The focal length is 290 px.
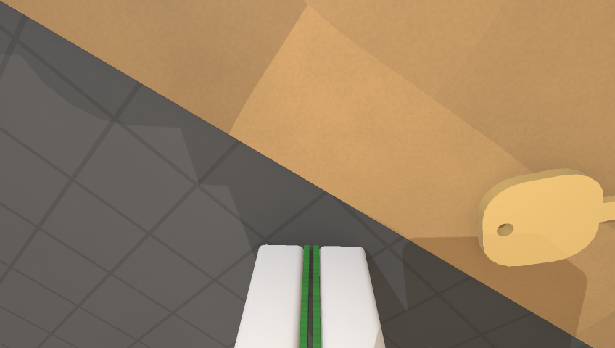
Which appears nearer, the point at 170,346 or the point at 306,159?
the point at 306,159

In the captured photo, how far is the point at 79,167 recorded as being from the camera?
0.082 m

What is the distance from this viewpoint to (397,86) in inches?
2.52

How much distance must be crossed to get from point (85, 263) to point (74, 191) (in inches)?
1.16

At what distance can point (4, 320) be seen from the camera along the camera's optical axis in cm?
11.7

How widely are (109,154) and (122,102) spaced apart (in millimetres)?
16

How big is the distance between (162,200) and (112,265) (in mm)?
36

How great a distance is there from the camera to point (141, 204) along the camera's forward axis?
0.086 meters

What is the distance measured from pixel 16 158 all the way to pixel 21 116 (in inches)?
0.56

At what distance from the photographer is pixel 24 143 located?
0.261ft

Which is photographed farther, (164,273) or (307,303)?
(164,273)

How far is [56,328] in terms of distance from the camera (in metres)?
0.117

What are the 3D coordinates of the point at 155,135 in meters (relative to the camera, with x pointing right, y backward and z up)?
(-0.039, -0.076, 0.010)

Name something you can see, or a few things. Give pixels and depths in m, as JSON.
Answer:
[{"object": "key", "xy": [541, 217], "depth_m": 0.072}]

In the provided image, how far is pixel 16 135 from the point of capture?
79 millimetres

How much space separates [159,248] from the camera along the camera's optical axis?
9.4 centimetres

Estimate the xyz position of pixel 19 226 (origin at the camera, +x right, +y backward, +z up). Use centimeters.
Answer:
(-9.2, -9.4, -1.7)

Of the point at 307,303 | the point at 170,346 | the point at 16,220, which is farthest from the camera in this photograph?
the point at 170,346
